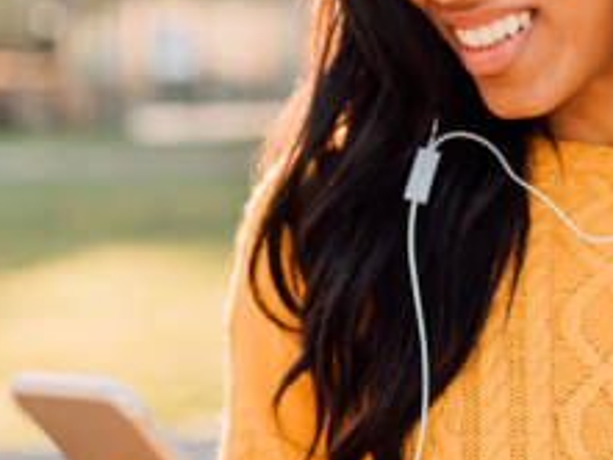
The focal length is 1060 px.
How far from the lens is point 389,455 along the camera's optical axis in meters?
1.50

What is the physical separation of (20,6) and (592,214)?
26.7m

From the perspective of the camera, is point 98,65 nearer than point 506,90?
No

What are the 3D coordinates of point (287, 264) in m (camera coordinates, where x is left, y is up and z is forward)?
(0.03, -0.05, 1.66)

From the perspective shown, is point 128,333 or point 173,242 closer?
point 128,333

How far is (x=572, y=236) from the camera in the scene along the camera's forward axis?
1.54 m

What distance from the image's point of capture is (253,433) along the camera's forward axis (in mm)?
1593

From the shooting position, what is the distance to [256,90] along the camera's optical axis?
37.0 metres

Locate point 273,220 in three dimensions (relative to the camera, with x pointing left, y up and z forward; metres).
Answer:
(0.05, 0.02, 1.67)

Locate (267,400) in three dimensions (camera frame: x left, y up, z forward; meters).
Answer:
(0.05, -0.24, 1.60)

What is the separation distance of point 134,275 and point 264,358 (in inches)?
239

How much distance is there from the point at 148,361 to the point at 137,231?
4.08 meters

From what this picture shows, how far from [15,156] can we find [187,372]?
510 inches

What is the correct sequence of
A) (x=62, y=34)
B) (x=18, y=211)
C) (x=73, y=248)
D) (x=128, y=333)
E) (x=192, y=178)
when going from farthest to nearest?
(x=62, y=34)
(x=192, y=178)
(x=18, y=211)
(x=73, y=248)
(x=128, y=333)

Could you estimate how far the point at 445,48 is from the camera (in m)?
1.73

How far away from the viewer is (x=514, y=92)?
1.52 m

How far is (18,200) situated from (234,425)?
34.5 ft

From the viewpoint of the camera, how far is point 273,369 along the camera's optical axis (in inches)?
62.8

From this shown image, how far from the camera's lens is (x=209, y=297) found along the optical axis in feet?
22.4

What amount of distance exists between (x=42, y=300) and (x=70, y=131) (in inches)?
743

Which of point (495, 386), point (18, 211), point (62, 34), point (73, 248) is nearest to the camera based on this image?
point (495, 386)

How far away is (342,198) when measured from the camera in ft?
5.48

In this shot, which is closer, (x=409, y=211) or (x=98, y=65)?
(x=409, y=211)
